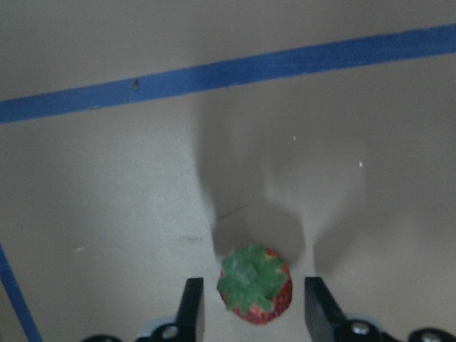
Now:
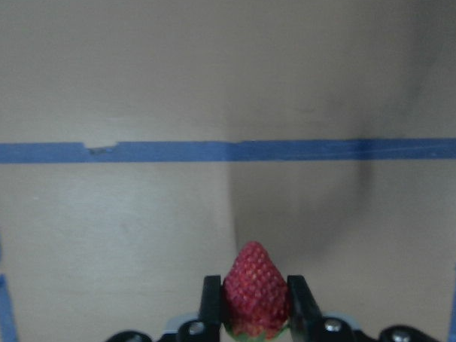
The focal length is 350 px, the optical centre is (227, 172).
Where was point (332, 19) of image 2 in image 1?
out of view
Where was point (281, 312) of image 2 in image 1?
moved
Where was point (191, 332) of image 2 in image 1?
on the gripper
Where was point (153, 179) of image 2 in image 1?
out of view
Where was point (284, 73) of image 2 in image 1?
out of view
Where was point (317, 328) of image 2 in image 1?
on the gripper
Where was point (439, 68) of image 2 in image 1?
out of view
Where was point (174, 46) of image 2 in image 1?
out of view
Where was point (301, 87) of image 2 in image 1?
out of view
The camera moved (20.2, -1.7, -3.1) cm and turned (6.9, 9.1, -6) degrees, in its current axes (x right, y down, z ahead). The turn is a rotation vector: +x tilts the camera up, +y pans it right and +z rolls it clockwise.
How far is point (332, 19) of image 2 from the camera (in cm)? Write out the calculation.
Match in image 1: out of view, so can't triangulate
Depth ≈ 15.4 cm
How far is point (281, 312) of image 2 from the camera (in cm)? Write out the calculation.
Match in image 1: it moved, so can't triangulate
Depth ≈ 14.0 cm
